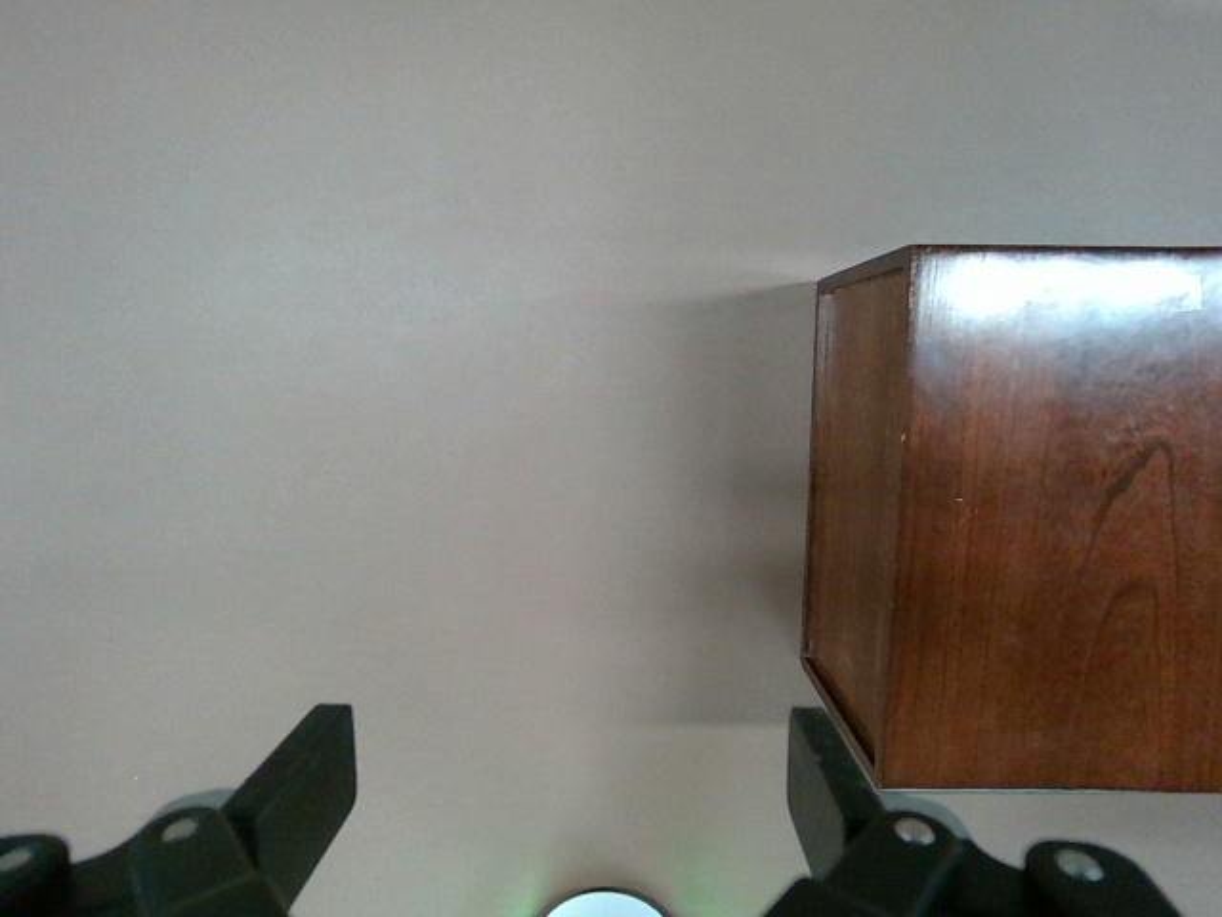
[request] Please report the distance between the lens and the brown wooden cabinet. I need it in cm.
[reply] 45.1
